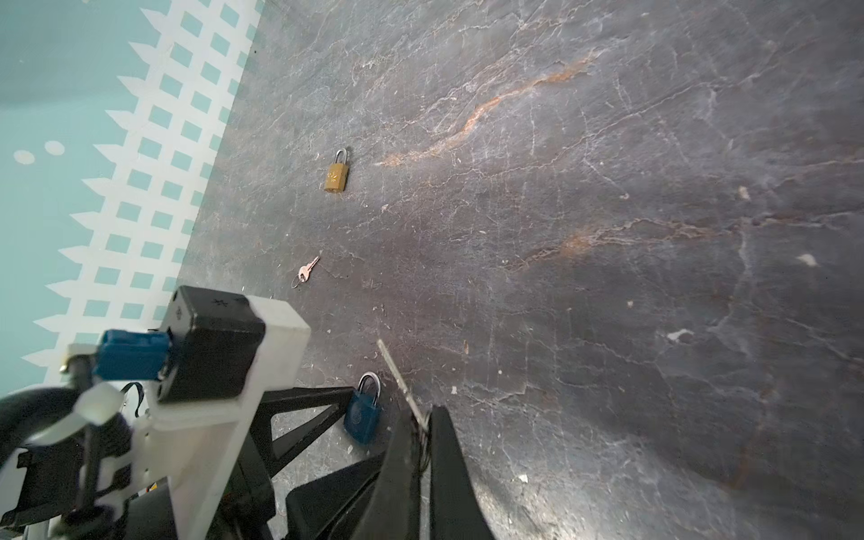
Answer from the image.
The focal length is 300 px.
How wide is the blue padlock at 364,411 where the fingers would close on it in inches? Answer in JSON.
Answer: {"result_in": 1.0}
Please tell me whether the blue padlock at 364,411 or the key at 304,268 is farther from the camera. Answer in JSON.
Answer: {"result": "key"}
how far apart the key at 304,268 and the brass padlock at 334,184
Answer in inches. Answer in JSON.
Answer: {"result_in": 3.4}
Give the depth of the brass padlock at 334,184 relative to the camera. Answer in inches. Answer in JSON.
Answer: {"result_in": 11.5}
